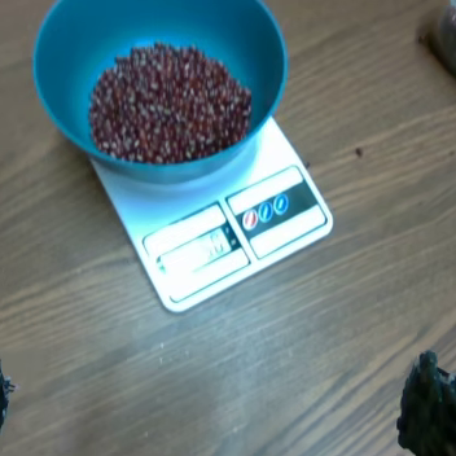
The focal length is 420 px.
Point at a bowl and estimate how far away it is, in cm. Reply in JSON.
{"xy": [93, 30], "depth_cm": 31.6}
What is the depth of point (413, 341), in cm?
33.0
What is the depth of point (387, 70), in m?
0.411
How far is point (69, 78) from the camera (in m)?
0.307
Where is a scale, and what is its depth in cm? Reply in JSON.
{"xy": [216, 226], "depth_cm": 32.9}
